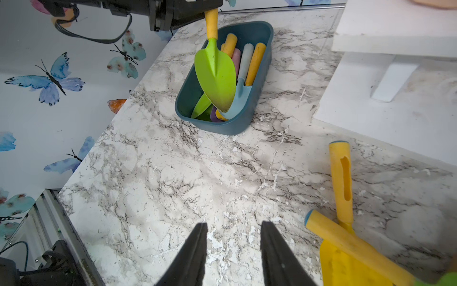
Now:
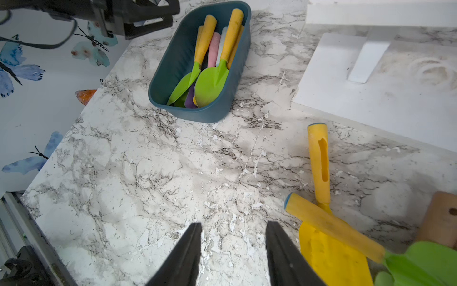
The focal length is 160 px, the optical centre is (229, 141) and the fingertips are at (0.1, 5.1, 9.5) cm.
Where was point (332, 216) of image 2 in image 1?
[355, 237]
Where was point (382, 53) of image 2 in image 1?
[410, 74]
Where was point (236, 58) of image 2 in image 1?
[258, 75]
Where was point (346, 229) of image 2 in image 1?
[370, 252]
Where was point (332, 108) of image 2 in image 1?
[355, 126]
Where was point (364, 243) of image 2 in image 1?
[390, 269]
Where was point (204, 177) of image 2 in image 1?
[224, 188]
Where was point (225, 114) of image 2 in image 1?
[246, 127]
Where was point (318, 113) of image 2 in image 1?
[339, 130]
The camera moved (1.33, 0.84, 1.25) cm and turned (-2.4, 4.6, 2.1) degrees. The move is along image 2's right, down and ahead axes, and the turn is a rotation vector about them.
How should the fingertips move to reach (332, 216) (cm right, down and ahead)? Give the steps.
Match in image 1: (355, 237)
Lens distortion: small
Corrected for the turn = (355, 237) rotated by (2.4, -4.6, -2.1) degrees = (336, 219)
Disparity in x = 336 - 332 = 4 px, too small to triangulate
Depth ≈ 18.8 cm
Right of the camera ≈ 12.1 cm
Down from the camera ≈ 8.2 cm
Offset = (right, down, depth) - fingertips = (12.1, 8.2, 18.8) - (0.1, 5.1, 9.5) = (12.0, 3.1, 9.3) cm
Between the fingers? no
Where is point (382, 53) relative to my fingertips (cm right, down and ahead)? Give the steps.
Match in image 1: (410, 74)
Lens distortion: small, but non-square pixels can throw off triangulation
Depth ≈ 19.7 cm
Right of the camera ≈ 18.9 cm
Down from the camera ≈ -10.1 cm
Offset = (right, down, depth) - fingertips = (18.9, -10.1, 19.7) - (0.1, 5.1, 9.5) = (18.8, -15.2, 10.2) cm
Between the fingers? no
